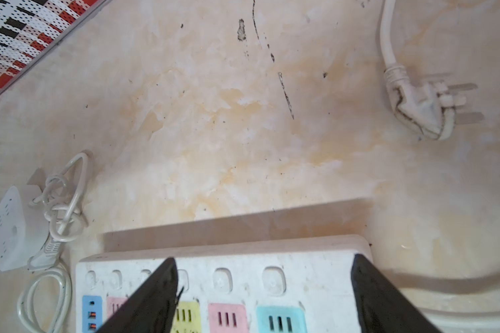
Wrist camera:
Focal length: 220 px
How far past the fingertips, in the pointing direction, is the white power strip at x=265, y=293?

0.029 m.

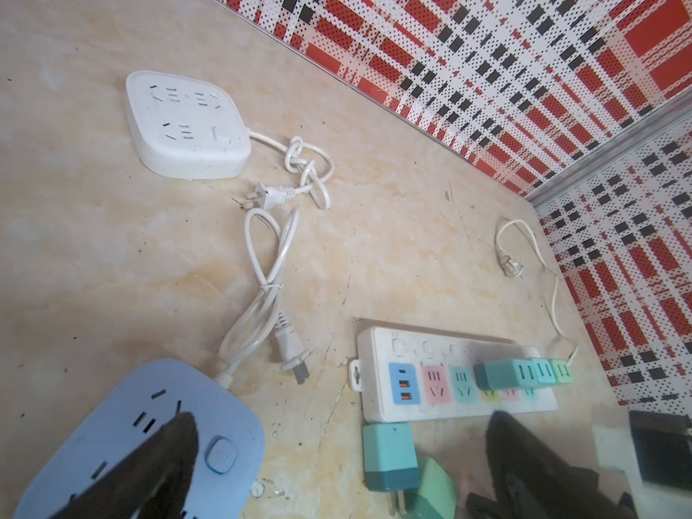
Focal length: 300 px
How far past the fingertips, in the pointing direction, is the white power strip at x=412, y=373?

0.147 m.

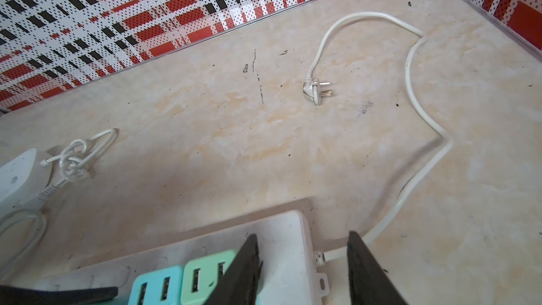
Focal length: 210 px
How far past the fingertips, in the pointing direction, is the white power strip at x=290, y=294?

0.029 m.

